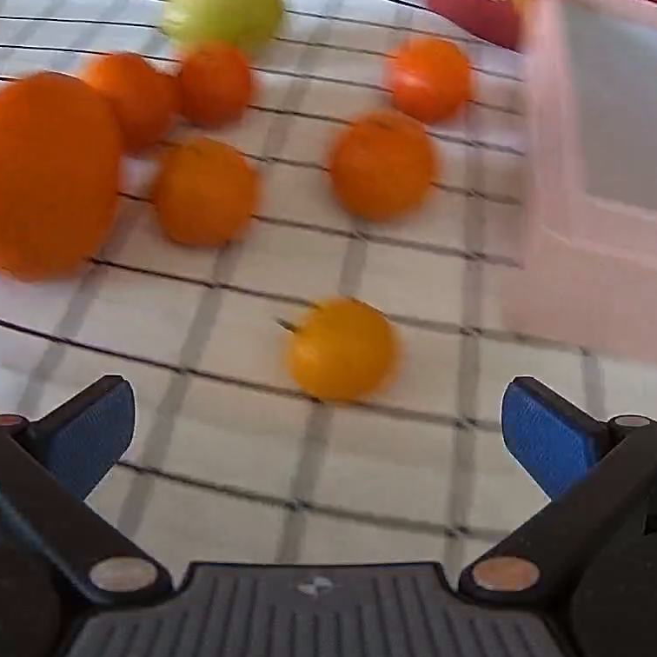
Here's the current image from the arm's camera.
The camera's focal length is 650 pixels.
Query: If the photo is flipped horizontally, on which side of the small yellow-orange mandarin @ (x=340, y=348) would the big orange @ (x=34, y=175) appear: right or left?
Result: right
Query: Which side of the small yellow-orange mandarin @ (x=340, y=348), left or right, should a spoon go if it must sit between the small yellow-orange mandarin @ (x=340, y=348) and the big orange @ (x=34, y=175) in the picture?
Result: left
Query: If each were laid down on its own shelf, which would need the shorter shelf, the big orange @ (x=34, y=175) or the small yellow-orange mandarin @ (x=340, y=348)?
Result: the small yellow-orange mandarin
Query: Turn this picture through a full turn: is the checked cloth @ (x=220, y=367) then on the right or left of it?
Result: left
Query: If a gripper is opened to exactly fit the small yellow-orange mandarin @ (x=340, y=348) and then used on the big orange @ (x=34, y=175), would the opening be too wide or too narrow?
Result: too narrow
